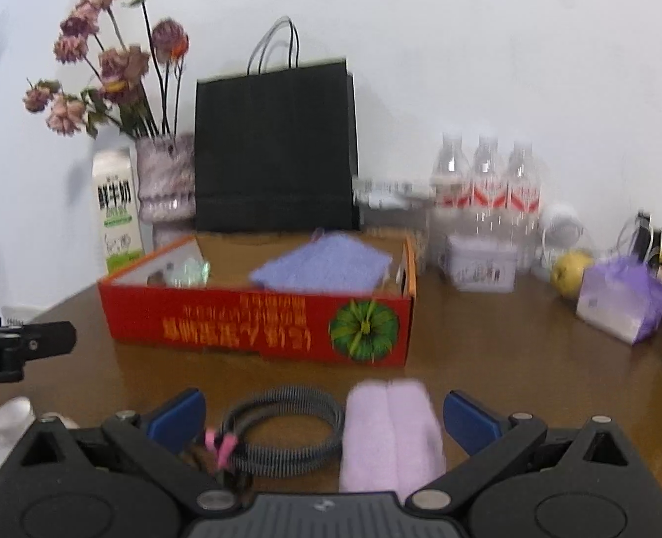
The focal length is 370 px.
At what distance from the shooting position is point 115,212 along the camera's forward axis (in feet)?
1.772

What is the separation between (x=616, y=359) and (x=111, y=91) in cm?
74.0

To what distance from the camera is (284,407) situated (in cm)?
25.7

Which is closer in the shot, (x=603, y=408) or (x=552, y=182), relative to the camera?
(x=603, y=408)

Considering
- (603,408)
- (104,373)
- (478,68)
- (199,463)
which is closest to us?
(199,463)

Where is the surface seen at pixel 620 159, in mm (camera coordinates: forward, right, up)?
(509, 543, 223)

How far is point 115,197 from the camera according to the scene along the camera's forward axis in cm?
53.5

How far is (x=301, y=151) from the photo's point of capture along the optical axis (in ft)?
1.668

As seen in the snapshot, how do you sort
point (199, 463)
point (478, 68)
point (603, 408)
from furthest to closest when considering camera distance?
point (478, 68), point (603, 408), point (199, 463)

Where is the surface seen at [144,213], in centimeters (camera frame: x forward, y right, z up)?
(56.4, -31.7, 10.1)

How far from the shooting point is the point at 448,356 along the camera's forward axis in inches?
12.87

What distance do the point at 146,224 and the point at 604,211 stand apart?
86.3cm

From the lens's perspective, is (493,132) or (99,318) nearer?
(99,318)

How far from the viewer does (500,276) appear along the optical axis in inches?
19.24

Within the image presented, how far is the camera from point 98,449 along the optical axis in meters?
0.068

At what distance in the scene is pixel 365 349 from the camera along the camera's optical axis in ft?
1.001

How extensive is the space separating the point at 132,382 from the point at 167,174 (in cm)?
37.5

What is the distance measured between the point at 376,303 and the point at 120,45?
0.796 m

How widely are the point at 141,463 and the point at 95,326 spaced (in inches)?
17.06

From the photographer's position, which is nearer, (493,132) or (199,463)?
(199,463)

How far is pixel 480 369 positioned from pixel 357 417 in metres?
0.171

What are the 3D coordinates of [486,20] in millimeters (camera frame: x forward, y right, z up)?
(491, 269, 442)

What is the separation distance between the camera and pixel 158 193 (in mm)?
548
